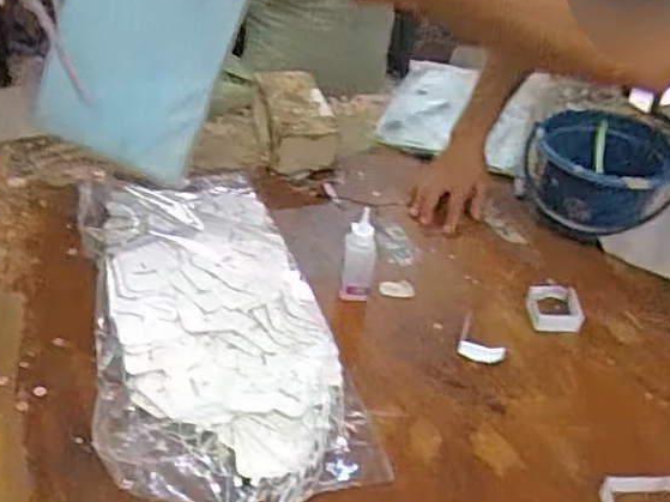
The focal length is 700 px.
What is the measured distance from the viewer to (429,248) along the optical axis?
100.9cm

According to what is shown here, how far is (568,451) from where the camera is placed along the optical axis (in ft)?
2.48

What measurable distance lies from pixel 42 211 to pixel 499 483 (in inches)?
26.89

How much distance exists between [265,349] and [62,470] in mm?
237

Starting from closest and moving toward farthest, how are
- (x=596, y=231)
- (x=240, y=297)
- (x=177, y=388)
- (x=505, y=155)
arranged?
(x=177, y=388) < (x=240, y=297) < (x=596, y=231) < (x=505, y=155)

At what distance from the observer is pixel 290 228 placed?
102.9cm

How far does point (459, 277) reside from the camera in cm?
95.5

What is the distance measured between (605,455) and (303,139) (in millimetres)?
600

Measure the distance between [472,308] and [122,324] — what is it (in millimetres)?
428

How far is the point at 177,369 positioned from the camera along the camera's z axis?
0.75 m

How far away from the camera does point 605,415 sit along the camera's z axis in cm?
78.9

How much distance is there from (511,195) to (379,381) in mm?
472

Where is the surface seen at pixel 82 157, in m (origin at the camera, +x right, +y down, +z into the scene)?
(-0.383, -0.142, 1.042)

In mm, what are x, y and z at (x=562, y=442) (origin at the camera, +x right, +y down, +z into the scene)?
(239, 201, 766)

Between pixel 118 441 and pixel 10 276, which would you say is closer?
pixel 118 441

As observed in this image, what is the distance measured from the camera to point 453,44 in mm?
2095

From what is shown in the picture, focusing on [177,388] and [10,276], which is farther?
[10,276]

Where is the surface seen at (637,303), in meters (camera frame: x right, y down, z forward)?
(0.392, 0.068, 0.943)

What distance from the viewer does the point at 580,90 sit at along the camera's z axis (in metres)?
1.03

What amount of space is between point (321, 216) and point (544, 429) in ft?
1.43

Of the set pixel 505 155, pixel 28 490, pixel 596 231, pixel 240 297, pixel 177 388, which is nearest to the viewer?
pixel 28 490

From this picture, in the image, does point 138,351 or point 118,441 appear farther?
point 138,351

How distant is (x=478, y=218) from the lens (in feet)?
3.43
